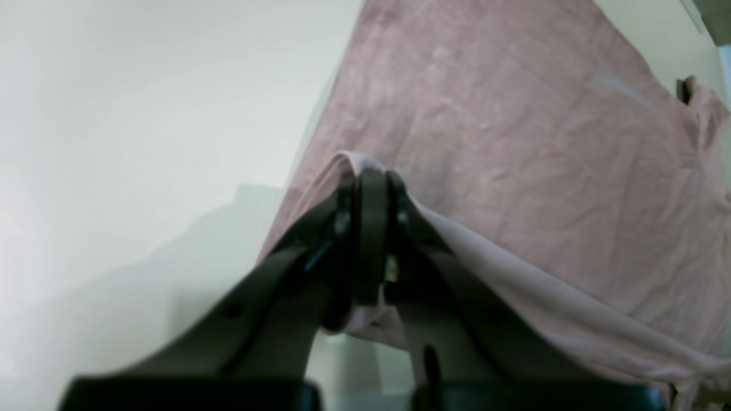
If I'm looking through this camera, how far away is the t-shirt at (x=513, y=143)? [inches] 9.7 inches
